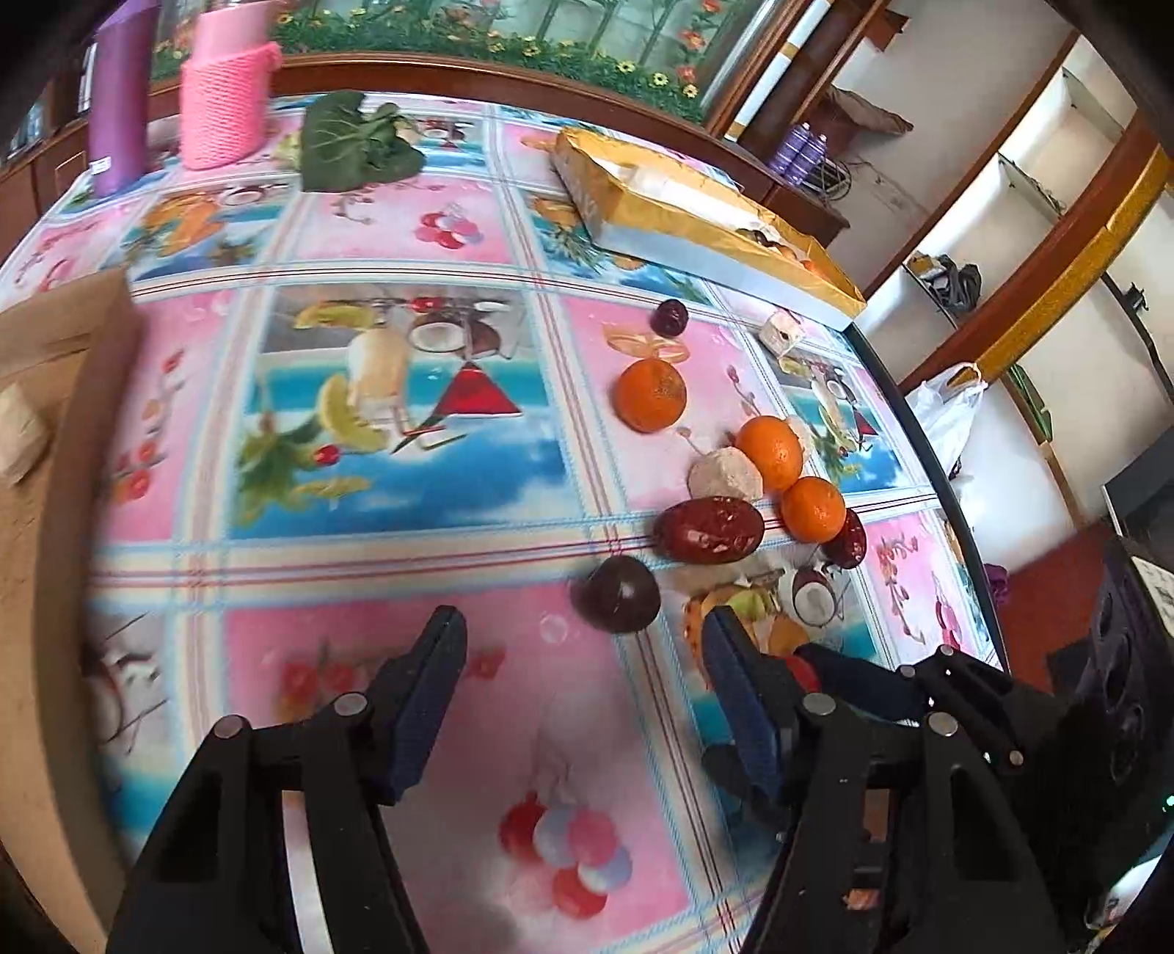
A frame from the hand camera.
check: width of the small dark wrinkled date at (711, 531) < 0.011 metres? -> No.
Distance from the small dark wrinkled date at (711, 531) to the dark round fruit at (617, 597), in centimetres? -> 4.5 centimetres or so.
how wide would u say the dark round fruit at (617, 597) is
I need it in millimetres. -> 24 millimetres
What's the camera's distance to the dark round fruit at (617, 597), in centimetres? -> Around 13.1 centimetres.
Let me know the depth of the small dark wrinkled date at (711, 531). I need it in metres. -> The small dark wrinkled date at (711, 531) sits about 0.154 metres away.
